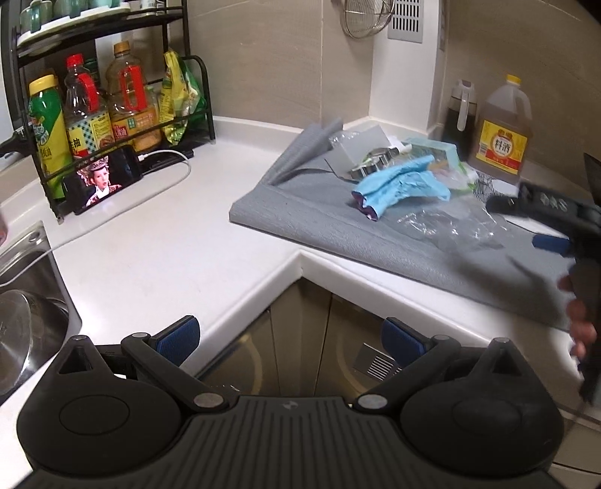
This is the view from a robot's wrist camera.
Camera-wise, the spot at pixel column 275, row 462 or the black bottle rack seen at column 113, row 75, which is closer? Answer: spot at pixel column 275, row 462
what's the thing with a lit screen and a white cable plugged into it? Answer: it's a phone, propped up against the rack.
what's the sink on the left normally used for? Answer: it's normally used for washing things like dishes and food.
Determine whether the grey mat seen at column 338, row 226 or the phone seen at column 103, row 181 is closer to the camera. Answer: grey mat
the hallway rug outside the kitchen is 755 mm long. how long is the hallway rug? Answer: the hallway rug is 755 mm long.
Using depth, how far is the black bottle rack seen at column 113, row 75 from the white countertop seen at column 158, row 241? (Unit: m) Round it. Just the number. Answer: 0.38
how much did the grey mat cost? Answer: can't tell from the photo.
